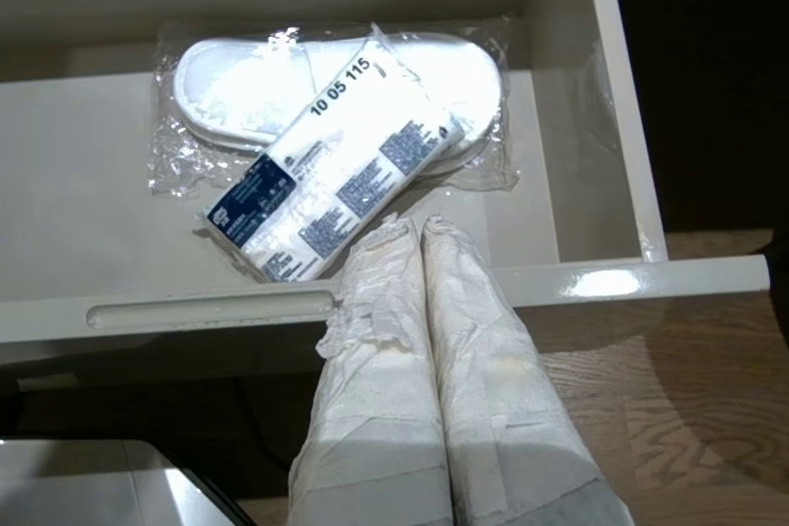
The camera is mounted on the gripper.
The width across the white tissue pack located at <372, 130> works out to 9.4 cm.
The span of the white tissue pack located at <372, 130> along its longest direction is 19.0 cm.
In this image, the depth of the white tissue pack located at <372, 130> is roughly 48.8 cm.
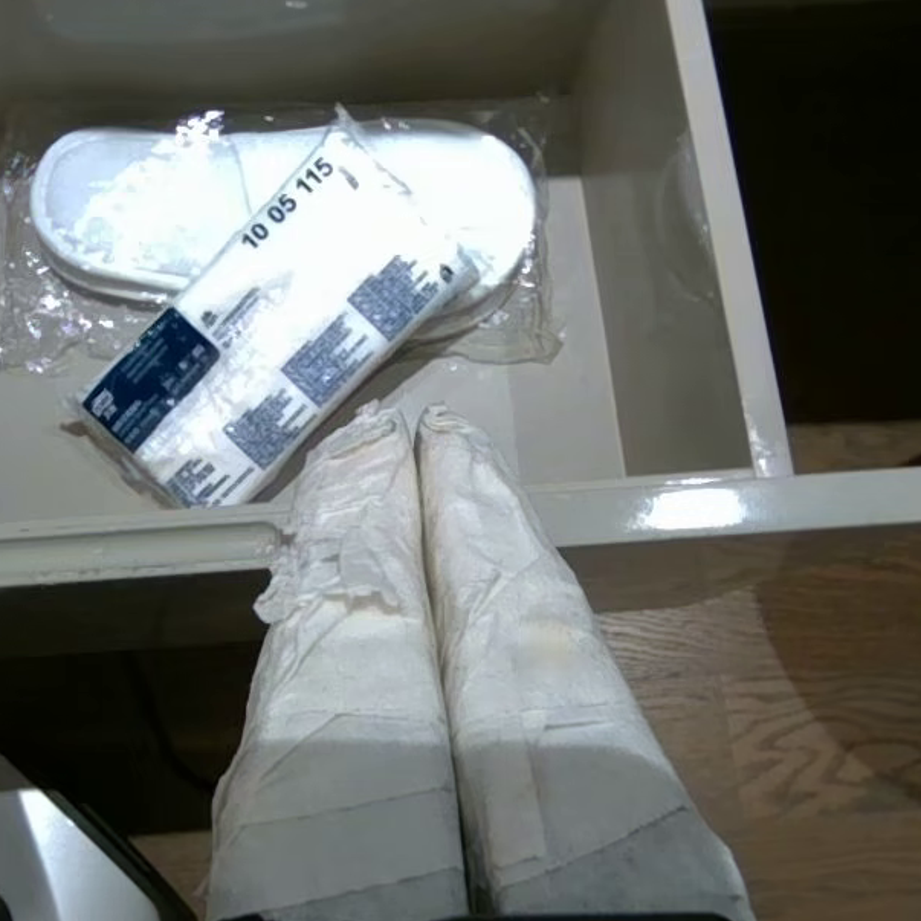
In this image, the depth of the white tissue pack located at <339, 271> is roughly 48.4 cm.
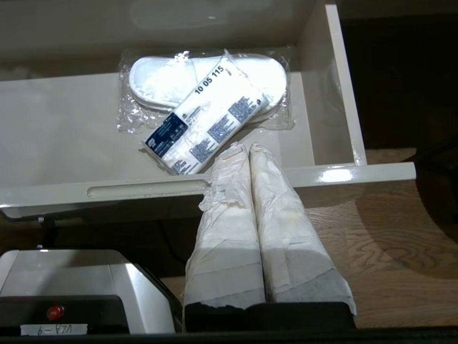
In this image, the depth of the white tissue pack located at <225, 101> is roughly 48.4 cm.
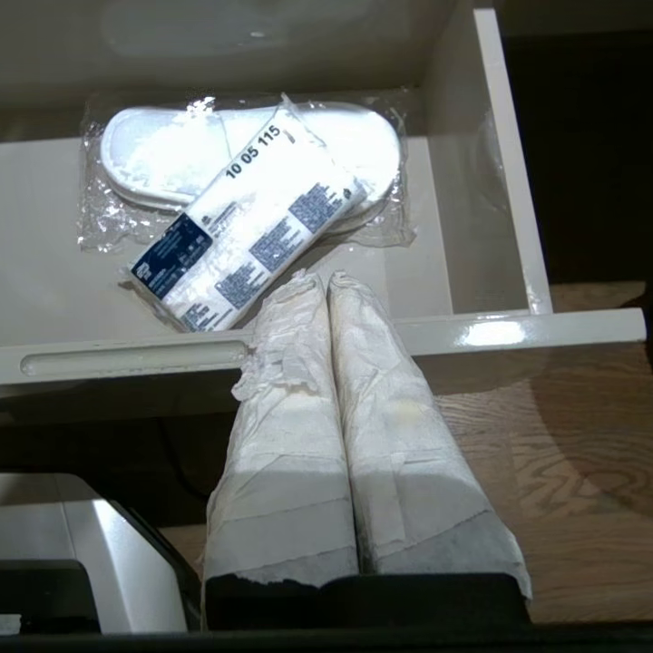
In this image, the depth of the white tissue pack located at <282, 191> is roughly 48.4 cm.
